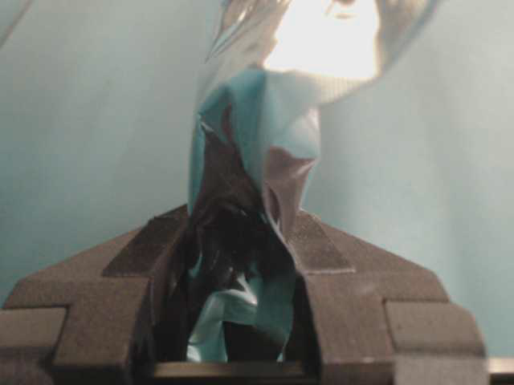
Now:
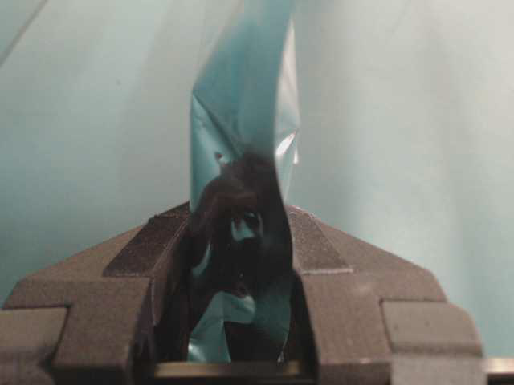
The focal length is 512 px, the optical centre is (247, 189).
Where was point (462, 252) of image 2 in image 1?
[456, 251]
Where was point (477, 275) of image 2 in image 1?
[472, 274]
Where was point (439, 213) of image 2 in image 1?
[433, 213]
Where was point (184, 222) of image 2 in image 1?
on the gripper
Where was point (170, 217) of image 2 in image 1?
on the gripper
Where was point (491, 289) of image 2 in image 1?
[487, 288]
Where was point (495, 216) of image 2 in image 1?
[488, 215]
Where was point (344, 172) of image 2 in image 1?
[337, 171]
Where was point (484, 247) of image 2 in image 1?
[478, 246]
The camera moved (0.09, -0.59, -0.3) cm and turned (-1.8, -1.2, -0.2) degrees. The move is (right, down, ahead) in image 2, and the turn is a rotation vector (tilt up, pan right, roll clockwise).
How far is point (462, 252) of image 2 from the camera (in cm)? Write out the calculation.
Same point in image 1: (456, 251)
Lens distortion: small
Without the rotation = (456, 251) rotated by (1.8, 1.2, 0.2) degrees = (468, 236)
Shift in y = 236 - 252 = -16 px
Pixels from centre = 236 - 189 = 47 px
Depth = (focal length * move down - pixels from centre * move ahead) / shift = (512 * (-0.59) - 47 * (-0.3)) / (-16) = (-302.08 - (-14.1)) / (-16) = -287.98 / (-16) = 18.0 cm
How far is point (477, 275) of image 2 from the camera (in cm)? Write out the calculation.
Same point in image 1: (472, 274)
Lens distortion: small
Without the rotation = (472, 274) rotated by (1.8, 1.2, 0.2) degrees = (484, 259)
Shift in y = 259 - 275 = -16 px
Pixels from centre = 259 - 189 = 70 px
Depth = (focal length * move down - pixels from centre * move ahead) / shift = (512 * (-0.59) - 70 * (-0.3)) / (-16) = (-302.08 - (-21)) / (-16) = -281.08 / (-16) = 17.6 cm
